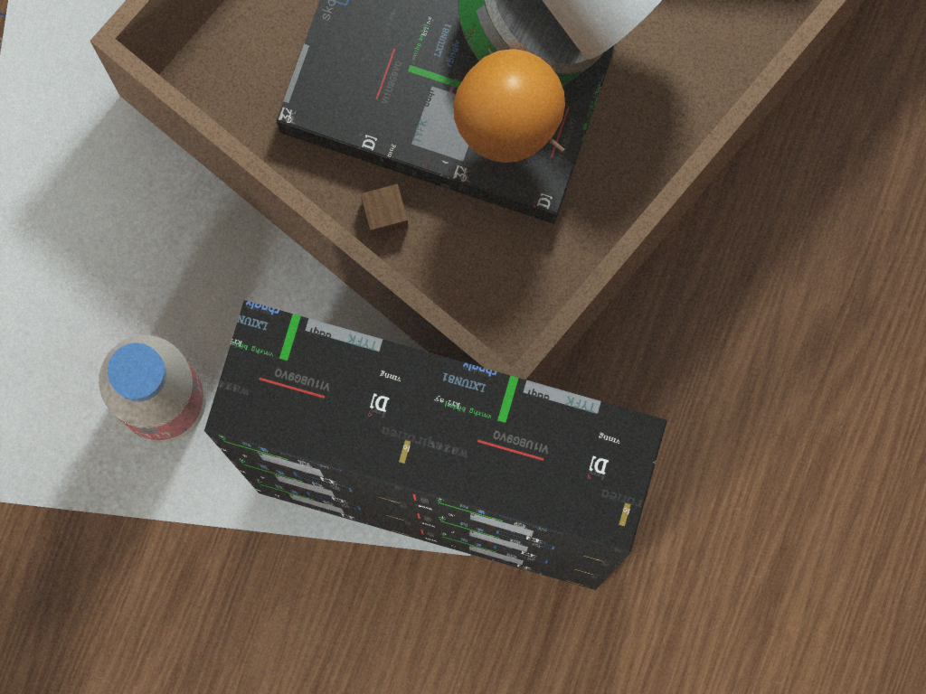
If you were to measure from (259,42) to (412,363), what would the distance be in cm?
39.8

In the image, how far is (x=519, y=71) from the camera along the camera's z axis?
52.66 inches

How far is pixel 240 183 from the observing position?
1.410 meters

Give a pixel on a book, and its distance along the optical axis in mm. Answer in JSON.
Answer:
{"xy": [404, 98], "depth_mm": 1439}

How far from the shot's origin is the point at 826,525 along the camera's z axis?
4.704 feet

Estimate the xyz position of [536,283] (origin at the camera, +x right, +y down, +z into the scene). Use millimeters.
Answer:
(43, -37, 1452)

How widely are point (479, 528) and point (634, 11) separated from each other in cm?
30.0

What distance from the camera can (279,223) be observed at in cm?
143.7

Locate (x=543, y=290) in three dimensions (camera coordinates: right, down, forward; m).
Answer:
(0.047, -0.033, 1.451)

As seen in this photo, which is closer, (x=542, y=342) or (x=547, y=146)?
(x=542, y=342)

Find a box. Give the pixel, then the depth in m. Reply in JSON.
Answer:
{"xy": [433, 446], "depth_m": 1.131}

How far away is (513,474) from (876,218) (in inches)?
16.52

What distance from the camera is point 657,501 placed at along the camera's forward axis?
4.711 ft

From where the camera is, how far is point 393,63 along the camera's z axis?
4.731ft

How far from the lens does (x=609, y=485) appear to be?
1.129m

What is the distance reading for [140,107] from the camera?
4.738 ft

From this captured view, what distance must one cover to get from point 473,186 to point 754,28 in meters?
0.197

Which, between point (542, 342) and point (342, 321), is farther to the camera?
point (342, 321)
